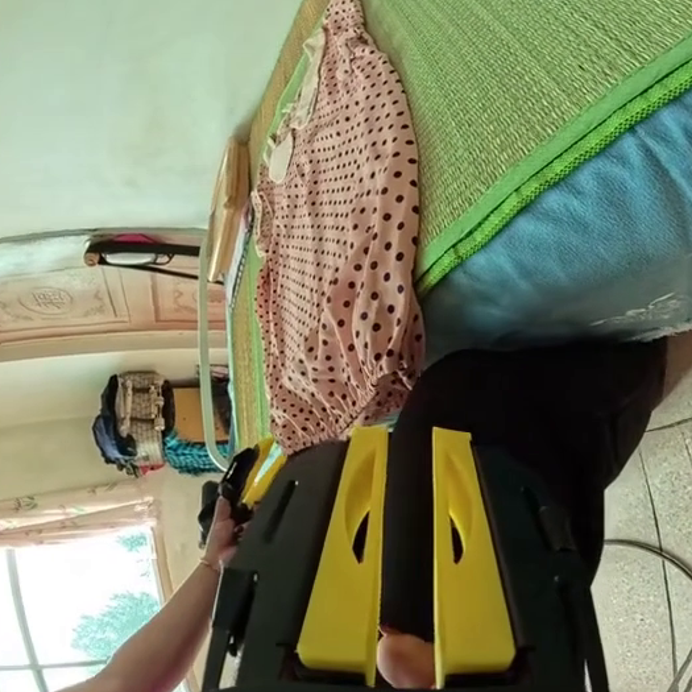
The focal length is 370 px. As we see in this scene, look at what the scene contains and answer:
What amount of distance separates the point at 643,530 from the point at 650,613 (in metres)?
0.16

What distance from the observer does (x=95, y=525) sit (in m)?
2.39

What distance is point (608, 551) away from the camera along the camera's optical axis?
1.593 ft

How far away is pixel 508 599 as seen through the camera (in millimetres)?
55

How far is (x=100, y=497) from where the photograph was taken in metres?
2.48

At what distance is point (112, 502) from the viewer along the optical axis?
2494mm

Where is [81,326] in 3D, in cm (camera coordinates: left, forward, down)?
(178.0, 220.1, -23.3)

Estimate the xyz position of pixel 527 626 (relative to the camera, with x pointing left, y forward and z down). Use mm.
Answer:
(-33, 48, 50)

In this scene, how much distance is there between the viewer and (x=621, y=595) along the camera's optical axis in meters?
0.44

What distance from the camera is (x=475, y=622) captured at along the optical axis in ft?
0.17

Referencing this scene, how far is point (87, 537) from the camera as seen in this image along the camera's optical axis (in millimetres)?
2314

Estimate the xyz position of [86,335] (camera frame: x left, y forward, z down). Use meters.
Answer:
(1.805, 2.288, -0.174)

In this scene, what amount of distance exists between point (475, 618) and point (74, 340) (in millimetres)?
2953

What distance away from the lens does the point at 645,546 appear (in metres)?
0.44
